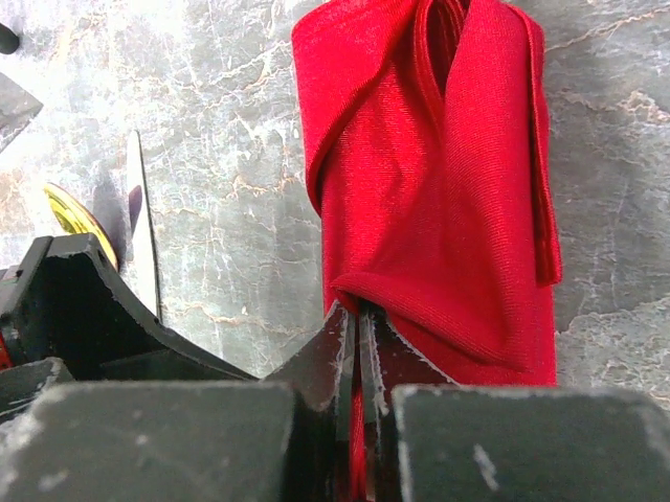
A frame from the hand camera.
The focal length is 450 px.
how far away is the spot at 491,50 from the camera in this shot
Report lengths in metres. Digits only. 0.121
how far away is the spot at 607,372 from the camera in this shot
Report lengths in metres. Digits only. 0.126
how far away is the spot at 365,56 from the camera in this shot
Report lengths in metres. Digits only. 0.145
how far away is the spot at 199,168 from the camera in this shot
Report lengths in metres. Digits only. 0.234
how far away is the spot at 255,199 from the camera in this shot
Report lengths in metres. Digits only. 0.211
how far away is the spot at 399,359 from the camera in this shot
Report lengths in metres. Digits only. 0.090
